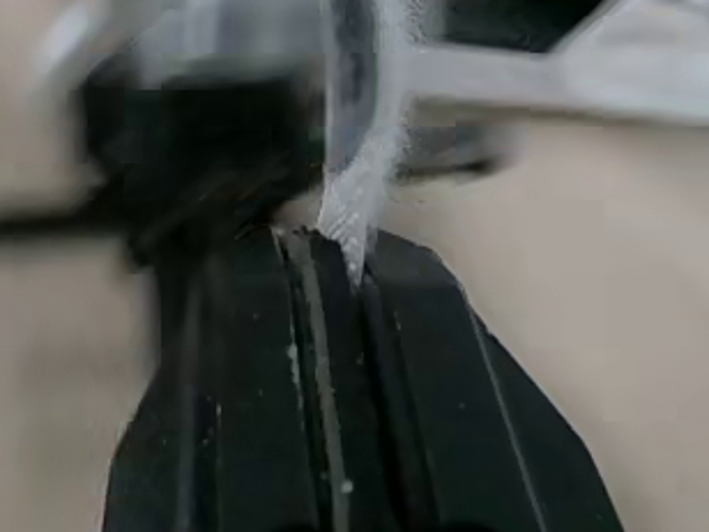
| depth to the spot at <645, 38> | 38.2 centimeters |
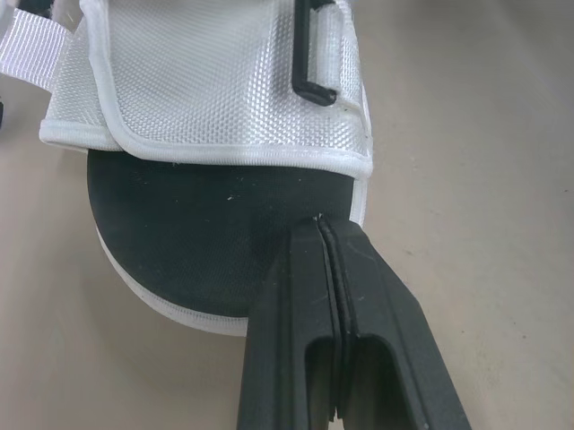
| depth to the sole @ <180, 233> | 10.4 centimeters |
